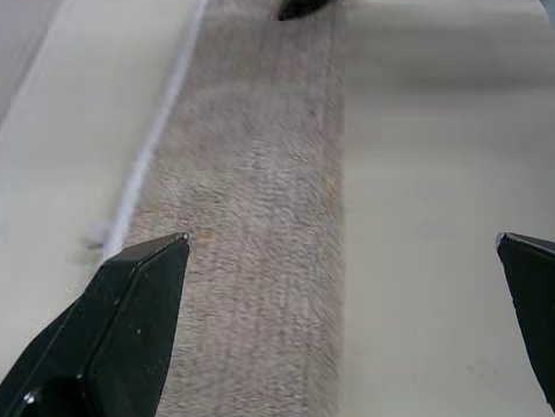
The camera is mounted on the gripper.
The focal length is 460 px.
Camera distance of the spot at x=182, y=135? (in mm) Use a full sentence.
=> The distance from the camera to the spot at x=182, y=135 is 273mm.
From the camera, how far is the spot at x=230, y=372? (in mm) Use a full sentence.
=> Seen from the camera, the spot at x=230, y=372 lies at a depth of 189mm.
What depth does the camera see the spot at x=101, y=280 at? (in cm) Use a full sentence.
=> In this image, the depth of the spot at x=101, y=280 is roughly 7.3cm.
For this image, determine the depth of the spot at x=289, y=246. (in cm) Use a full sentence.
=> From where the picture was taken, the spot at x=289, y=246 is about 22.3cm away.
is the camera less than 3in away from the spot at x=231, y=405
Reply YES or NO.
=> NO
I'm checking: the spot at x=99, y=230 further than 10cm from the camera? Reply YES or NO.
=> YES
